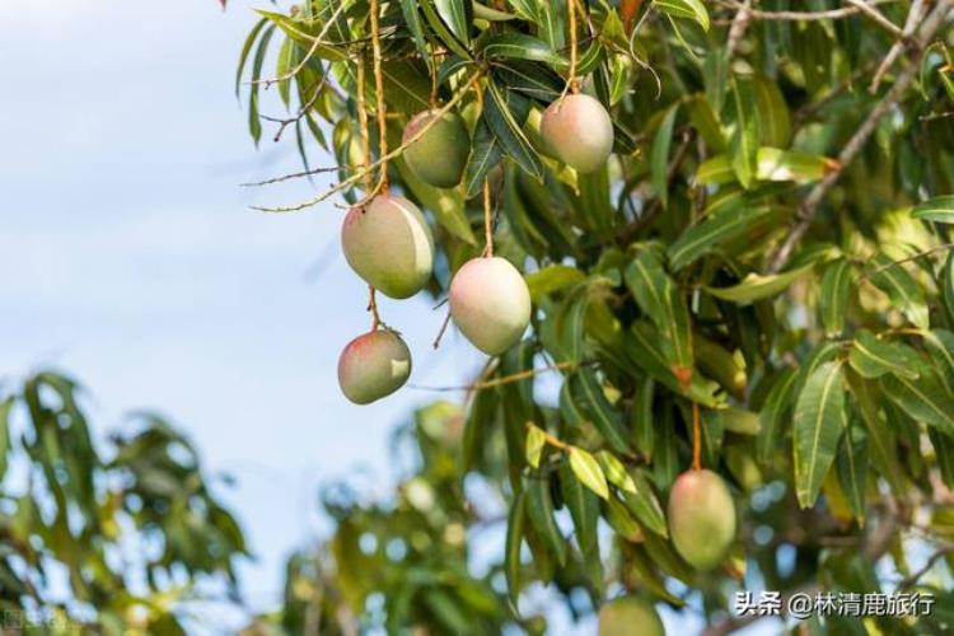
Which sits in front relative to the camera, the fruit stalk located at (364, 126) or the green leaf located at (817, 429)?
The fruit stalk
teleop here, will the green leaf located at (817, 429) fit between the pads at 0.1 m open? Yes or no?
Yes
0.04 m of clearance, enough for the unripe mango located at (389, 246)? Yes or no?
No
What would the twig located at (379, 160) measure tip to tip?
Approximately 0.24 m
Distance of the unripe mango located at (389, 246) from the lens?
Approximately 2.37 m
